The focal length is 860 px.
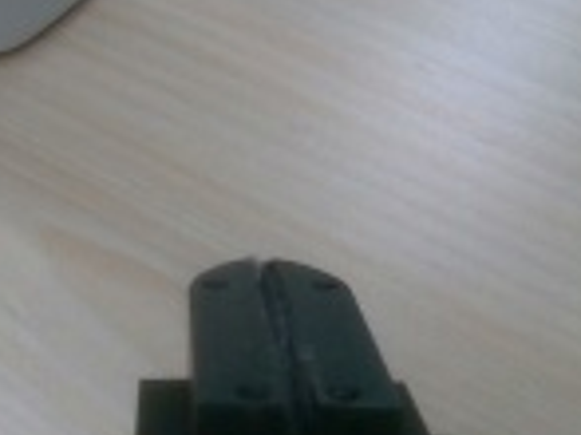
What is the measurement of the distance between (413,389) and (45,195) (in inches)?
3.72

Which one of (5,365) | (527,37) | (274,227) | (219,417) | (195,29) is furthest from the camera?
(527,37)

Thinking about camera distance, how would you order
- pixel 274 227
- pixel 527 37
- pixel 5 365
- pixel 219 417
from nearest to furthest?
pixel 219 417 < pixel 5 365 < pixel 274 227 < pixel 527 37

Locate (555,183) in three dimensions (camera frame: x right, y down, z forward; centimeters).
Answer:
(6.6, -0.8, 23.0)

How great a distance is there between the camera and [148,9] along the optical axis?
0.827 ft

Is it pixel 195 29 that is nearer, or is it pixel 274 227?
pixel 274 227

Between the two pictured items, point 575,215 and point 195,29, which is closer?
point 575,215

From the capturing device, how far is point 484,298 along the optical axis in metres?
0.201

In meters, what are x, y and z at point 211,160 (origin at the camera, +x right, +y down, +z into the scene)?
(-0.020, -0.014, 0.216)

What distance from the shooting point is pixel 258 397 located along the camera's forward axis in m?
0.082

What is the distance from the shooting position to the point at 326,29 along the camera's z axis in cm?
25.8

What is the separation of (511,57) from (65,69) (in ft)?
0.423

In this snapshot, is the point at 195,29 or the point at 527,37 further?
the point at 527,37

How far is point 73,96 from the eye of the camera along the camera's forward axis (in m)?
0.223

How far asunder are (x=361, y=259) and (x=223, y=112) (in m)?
0.056

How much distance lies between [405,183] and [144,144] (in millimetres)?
66

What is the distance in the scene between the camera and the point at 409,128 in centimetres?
23.5

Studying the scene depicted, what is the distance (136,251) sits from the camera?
0.193 m

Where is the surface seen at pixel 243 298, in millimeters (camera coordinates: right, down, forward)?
(-6, 10, 106)

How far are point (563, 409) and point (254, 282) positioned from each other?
3.89 inches

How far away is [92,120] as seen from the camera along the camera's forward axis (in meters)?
0.218

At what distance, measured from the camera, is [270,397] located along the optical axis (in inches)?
3.20

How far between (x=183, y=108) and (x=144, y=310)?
0.065m
